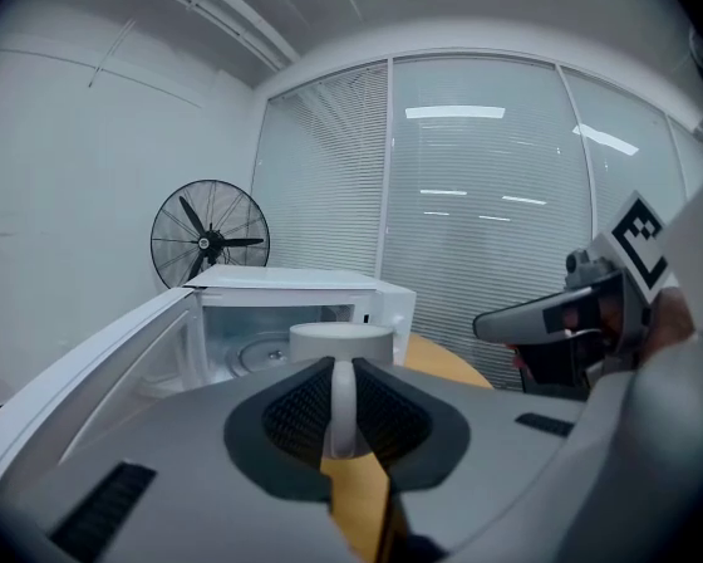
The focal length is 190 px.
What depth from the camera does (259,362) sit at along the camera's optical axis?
40.7 cm

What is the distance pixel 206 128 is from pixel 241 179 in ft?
1.657

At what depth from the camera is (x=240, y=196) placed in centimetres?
96.2

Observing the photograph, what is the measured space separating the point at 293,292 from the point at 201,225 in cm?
103.7

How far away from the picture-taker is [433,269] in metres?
0.871

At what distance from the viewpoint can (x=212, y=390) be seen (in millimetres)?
62

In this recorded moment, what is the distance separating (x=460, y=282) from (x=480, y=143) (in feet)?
2.263

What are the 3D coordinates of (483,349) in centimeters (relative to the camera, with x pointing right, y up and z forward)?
(64.4, -33.9, 80.8)

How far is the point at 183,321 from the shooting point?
0.629 ft

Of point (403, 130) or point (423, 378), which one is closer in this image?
point (423, 378)

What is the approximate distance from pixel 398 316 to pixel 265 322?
1.296ft

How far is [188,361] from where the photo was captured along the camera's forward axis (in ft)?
0.693

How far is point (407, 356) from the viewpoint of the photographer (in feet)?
2.028

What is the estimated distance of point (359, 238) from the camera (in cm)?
99.9

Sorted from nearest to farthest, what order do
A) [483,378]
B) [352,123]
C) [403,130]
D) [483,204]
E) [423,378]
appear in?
1. [423,378]
2. [483,378]
3. [483,204]
4. [403,130]
5. [352,123]

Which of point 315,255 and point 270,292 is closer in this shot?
point 270,292

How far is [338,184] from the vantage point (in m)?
1.010

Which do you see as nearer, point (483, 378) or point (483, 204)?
point (483, 378)

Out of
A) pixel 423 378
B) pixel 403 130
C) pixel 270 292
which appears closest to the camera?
pixel 423 378

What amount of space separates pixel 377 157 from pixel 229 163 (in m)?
1.164

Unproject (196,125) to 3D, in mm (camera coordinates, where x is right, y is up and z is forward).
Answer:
(-1144, 1154, 875)

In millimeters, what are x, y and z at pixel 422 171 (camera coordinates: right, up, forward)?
(360, 540, 829)

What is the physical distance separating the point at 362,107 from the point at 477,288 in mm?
1207
